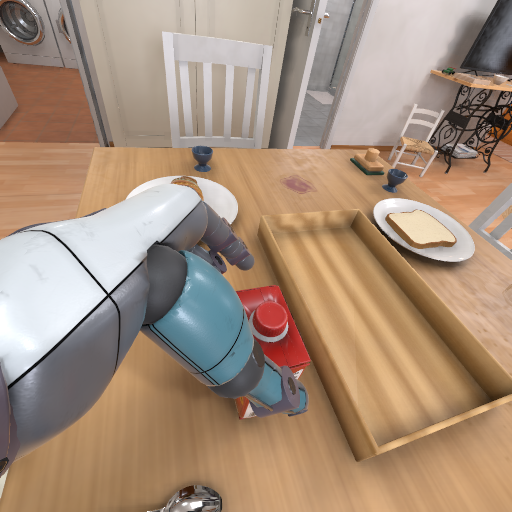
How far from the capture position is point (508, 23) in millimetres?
2091

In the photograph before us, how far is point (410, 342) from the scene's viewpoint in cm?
35.8

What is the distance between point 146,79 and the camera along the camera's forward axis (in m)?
1.42

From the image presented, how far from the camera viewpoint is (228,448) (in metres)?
0.25

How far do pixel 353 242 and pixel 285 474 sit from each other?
373 mm

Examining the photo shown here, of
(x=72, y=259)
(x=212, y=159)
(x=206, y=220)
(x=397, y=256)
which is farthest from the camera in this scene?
(x=212, y=159)

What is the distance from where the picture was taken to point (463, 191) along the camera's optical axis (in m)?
2.50

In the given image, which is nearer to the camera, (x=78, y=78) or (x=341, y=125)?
(x=341, y=125)

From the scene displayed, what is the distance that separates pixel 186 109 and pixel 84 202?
31.15 inches

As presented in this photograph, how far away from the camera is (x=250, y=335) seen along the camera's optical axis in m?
0.12

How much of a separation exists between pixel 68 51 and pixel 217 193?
4413mm

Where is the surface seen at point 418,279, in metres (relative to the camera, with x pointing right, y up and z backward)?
(0.242, -0.035, -0.393)

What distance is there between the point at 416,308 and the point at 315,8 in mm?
1553

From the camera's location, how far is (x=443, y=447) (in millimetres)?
278

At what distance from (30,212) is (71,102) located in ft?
6.22

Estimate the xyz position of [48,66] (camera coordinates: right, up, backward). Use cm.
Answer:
(-271.6, 248.0, -345.5)

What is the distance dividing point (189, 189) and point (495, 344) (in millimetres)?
476

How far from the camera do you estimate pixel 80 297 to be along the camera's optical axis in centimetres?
6.7

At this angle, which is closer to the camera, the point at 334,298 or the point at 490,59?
the point at 334,298

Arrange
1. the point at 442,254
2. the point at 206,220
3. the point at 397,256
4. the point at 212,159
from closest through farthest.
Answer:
the point at 206,220 → the point at 397,256 → the point at 442,254 → the point at 212,159

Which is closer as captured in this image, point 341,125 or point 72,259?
point 72,259

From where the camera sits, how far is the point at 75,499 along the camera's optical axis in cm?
21.4

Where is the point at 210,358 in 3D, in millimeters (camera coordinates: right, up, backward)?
(-18, -41, -104)
